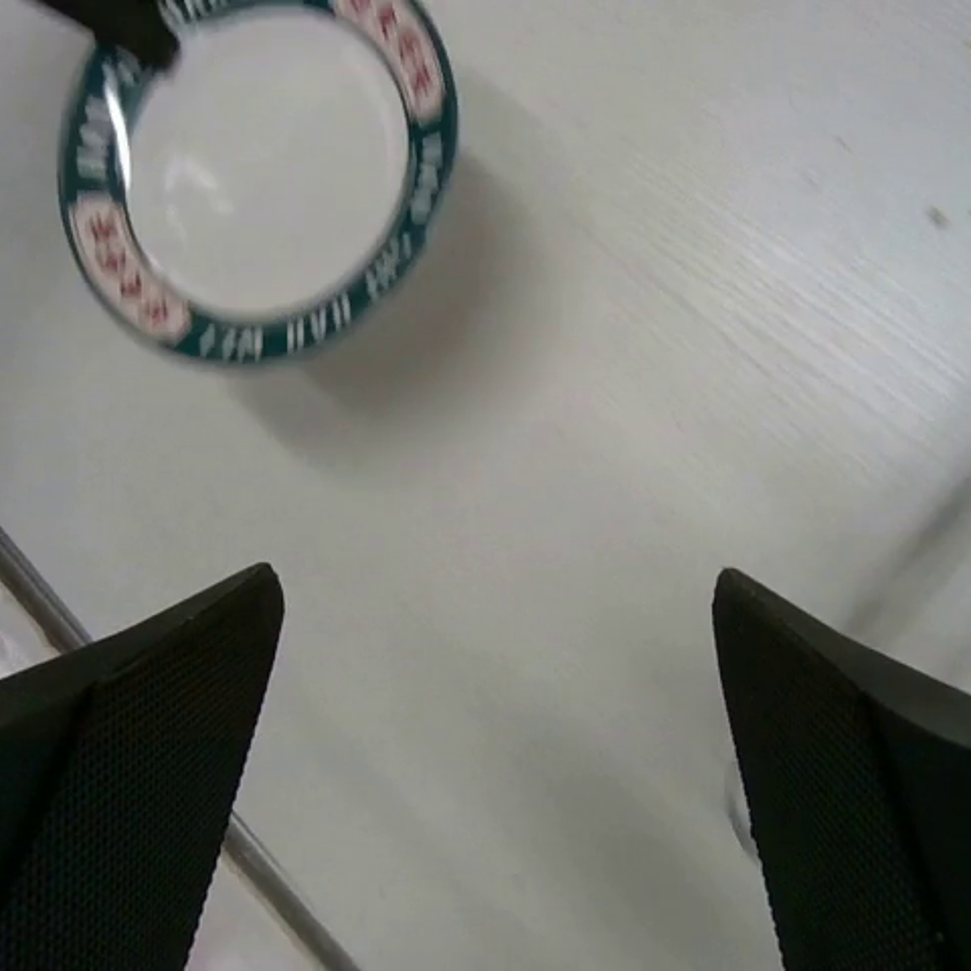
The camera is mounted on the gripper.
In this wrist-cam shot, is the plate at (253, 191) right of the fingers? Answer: no
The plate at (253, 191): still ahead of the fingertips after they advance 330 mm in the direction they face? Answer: no
